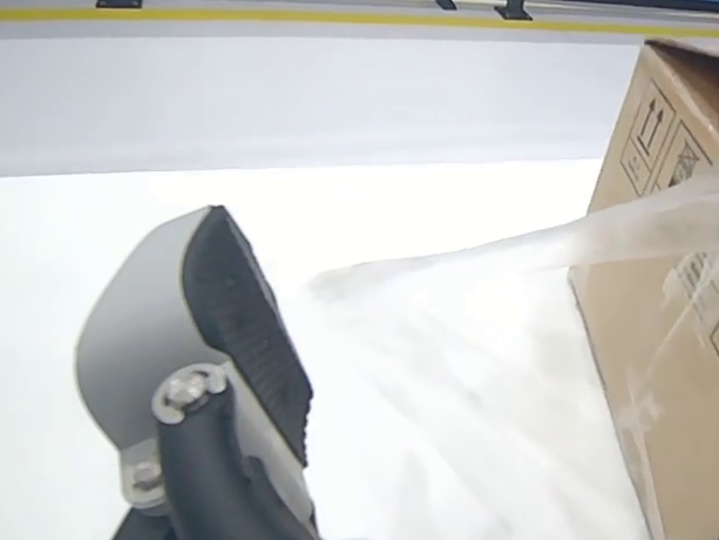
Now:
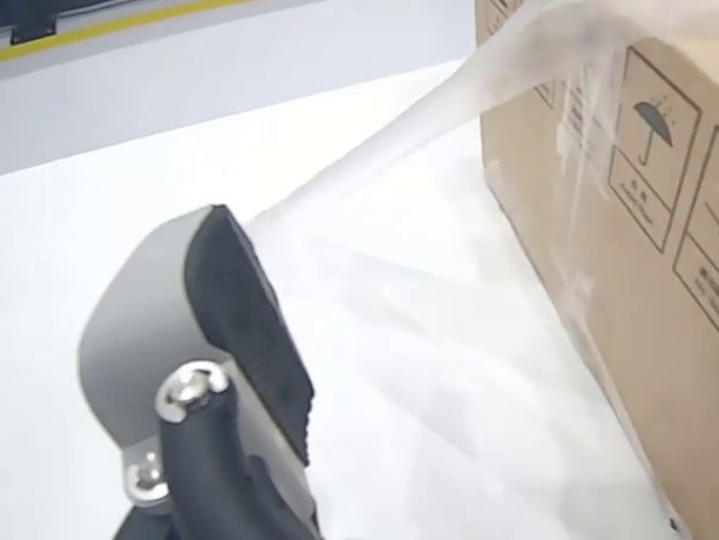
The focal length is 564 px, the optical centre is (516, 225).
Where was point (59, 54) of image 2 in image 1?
[139, 28]
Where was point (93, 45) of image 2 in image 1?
[173, 27]
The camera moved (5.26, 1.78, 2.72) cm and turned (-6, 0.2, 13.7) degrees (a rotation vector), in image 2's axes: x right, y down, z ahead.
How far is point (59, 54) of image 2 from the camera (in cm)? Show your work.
In image 1: (139, 28)
Lens distortion: too large to triangulate
Depth by eye ≈ 170.3 cm
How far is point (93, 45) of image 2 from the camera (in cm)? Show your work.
In image 1: (173, 27)
Lens distortion: too large to triangulate
Depth by eye ≈ 174.9 cm
